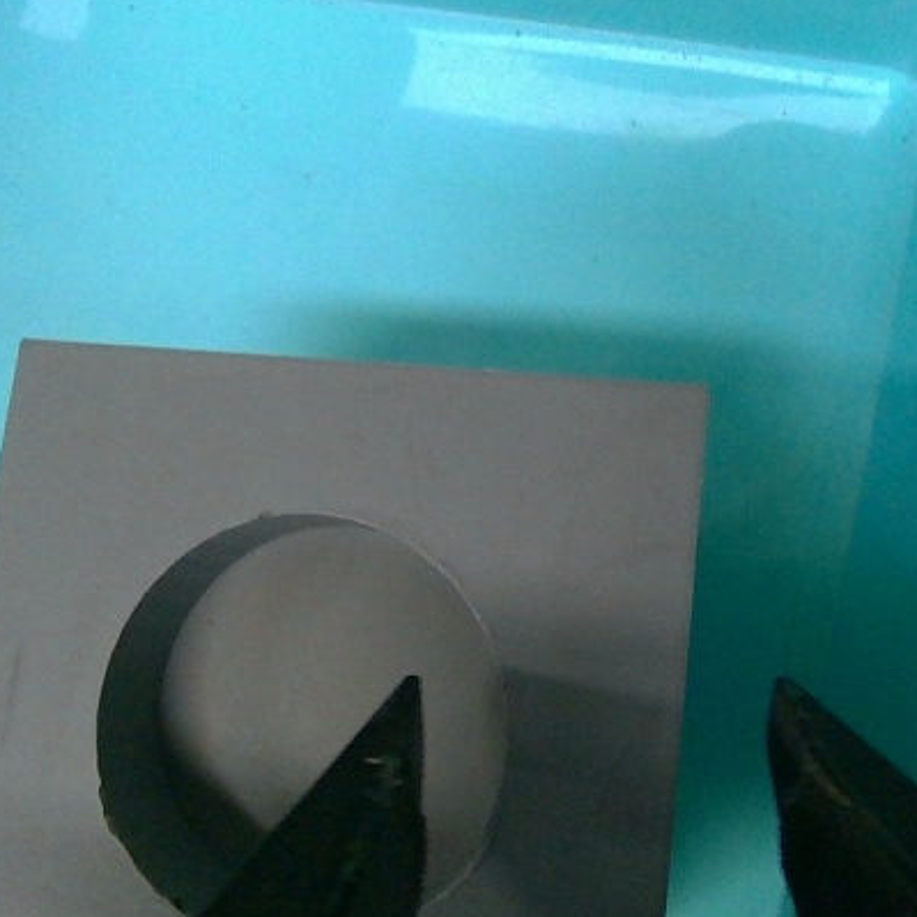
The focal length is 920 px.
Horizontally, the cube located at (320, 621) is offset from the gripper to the left.
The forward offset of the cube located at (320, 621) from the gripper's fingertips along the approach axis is 0.018 meters.
